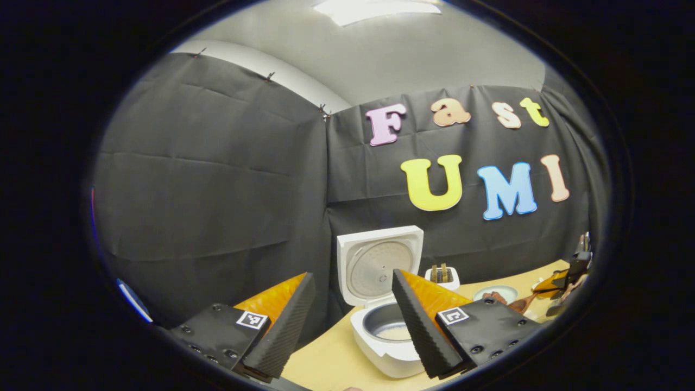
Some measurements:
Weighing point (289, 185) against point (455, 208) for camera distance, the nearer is point (455, 208).
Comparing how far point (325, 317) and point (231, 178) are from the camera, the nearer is point (231, 178).
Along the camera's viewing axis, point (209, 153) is 0.54 m out.
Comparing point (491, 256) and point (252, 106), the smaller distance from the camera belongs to point (491, 256).
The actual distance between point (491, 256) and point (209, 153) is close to 1.44 m.
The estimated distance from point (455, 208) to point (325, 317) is 1.16 m.
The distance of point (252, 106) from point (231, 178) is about 0.50 m.
